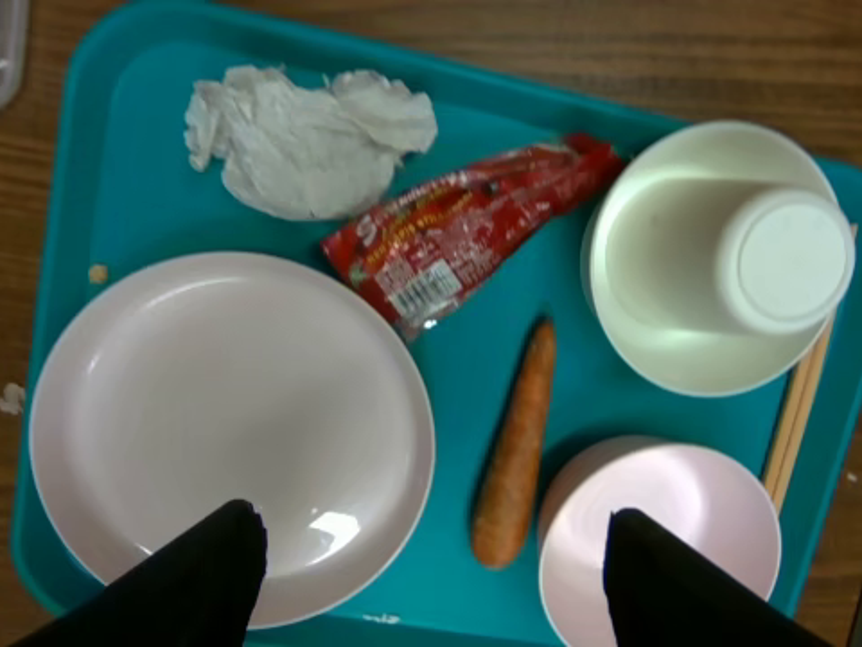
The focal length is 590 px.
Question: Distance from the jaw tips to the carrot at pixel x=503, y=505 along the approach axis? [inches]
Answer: Around 5.8 in

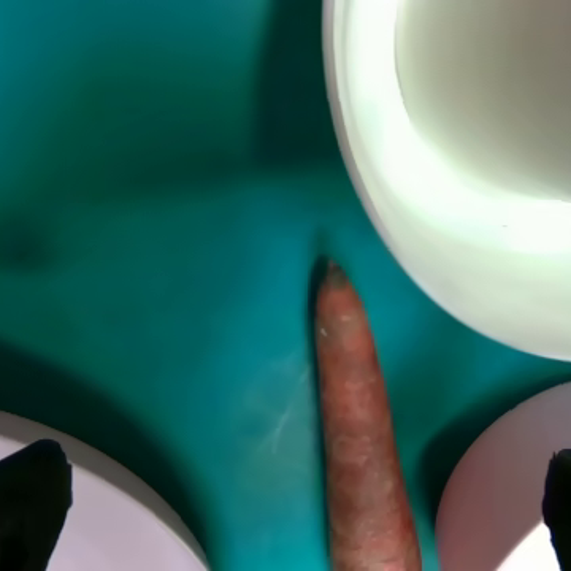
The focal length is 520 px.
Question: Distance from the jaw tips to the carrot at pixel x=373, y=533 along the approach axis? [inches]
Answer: Around 1.1 in

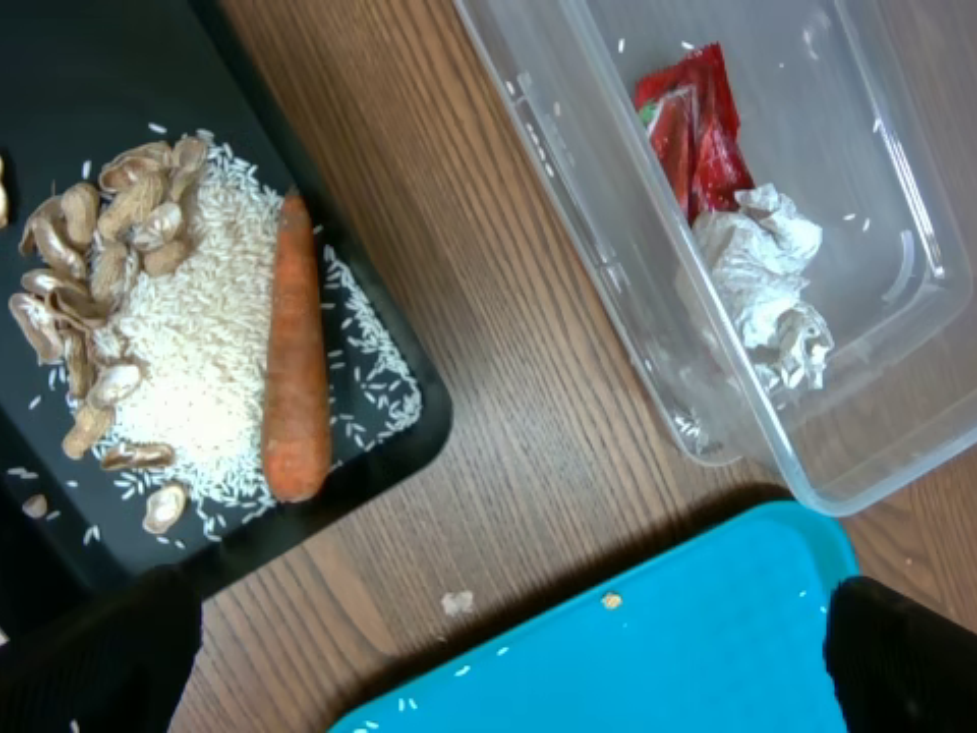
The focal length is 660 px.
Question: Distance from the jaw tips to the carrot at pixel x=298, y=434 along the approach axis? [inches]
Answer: Around 6.1 in

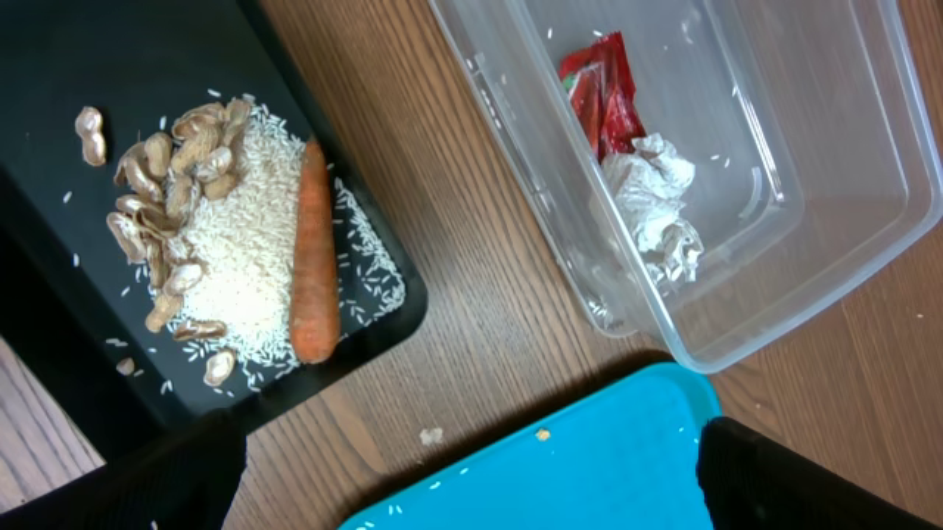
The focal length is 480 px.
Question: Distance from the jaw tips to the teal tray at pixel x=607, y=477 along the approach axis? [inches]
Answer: Around 7.0 in

